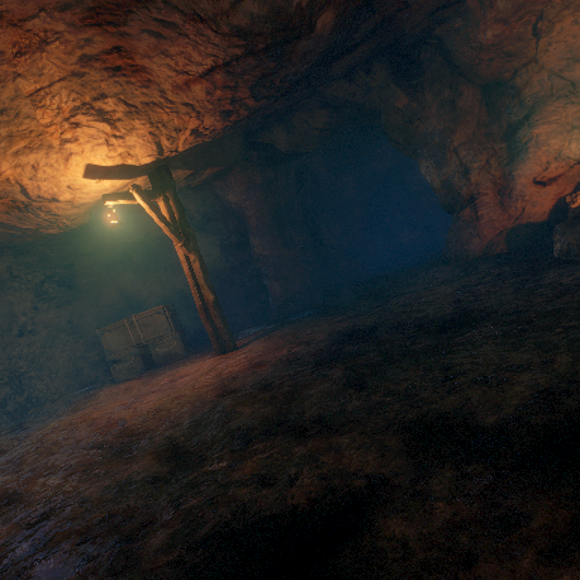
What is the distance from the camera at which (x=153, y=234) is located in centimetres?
1523

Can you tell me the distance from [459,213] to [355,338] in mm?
5511

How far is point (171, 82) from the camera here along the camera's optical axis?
23.4 ft

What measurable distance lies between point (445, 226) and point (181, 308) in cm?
1222

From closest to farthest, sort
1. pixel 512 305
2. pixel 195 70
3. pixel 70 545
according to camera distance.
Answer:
1. pixel 70 545
2. pixel 512 305
3. pixel 195 70

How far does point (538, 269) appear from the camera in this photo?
658 centimetres

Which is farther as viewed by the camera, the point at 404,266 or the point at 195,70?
the point at 404,266

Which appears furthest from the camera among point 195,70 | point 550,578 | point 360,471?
point 195,70

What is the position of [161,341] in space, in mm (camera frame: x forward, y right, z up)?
(12184, -3860, -1580)

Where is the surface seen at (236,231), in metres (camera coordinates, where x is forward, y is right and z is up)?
(14.81, -1.93, 2.08)

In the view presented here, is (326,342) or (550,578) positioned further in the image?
(326,342)

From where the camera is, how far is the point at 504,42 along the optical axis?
8576mm

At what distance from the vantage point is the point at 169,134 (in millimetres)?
8411

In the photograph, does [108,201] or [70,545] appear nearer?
[70,545]

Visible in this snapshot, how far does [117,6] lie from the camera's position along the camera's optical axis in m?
5.59

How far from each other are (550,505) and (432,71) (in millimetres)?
10077

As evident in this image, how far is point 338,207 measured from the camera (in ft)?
55.9

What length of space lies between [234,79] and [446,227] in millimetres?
14050

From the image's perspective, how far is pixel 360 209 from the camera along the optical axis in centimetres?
1818

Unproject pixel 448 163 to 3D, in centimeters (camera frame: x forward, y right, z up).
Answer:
(1004, 389, 304)

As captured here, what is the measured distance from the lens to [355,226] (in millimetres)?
18301

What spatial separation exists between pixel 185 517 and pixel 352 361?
9.36 ft

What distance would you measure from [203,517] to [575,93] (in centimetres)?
1060
